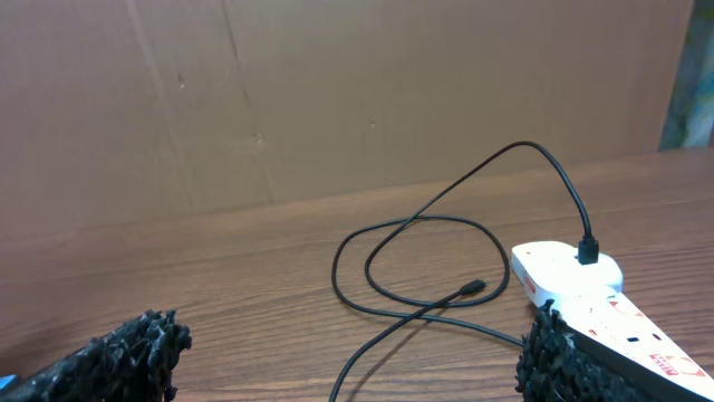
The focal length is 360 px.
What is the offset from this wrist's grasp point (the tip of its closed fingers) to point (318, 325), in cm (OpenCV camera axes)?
(-3.5, 9.0, 26.5)

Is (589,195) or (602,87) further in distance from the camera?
(602,87)

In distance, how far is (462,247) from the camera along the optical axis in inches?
17.45

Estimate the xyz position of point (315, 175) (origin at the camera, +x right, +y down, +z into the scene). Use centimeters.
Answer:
(-6.7, -4.1, 62.8)

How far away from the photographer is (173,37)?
53.9 centimetres

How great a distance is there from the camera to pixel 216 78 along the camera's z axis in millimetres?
563

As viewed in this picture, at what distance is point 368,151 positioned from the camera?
0.608 metres

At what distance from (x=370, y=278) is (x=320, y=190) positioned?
0.265 m

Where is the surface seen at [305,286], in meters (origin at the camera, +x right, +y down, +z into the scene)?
(-0.056, 0.100, 0.418)

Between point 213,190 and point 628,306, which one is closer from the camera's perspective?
point 628,306

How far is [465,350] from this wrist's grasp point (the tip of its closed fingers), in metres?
0.252

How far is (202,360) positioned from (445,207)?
373 mm

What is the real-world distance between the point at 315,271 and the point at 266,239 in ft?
0.415

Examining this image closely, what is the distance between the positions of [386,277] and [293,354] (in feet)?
0.437

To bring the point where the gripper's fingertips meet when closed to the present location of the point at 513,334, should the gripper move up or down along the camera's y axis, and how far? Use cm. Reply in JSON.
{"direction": "down", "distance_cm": 8.3}

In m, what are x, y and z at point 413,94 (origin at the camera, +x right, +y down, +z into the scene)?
(0.094, -0.165, 0.568)

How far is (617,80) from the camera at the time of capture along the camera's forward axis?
0.556 m

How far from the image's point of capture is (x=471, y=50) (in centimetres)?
54.0

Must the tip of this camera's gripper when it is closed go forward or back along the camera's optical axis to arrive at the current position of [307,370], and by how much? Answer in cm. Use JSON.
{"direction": "forward", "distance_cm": 21.9}

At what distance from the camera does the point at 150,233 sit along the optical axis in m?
0.611

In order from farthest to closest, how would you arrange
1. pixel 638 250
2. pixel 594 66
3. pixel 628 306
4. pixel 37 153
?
pixel 37 153 > pixel 594 66 > pixel 638 250 > pixel 628 306

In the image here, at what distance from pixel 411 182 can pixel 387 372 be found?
1.252 ft

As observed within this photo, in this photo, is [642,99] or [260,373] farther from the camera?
[642,99]

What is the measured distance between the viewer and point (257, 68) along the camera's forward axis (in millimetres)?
556

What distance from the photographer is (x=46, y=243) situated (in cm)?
63.9

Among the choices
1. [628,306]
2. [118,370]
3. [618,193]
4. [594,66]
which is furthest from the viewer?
[594,66]

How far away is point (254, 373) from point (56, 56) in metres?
0.575
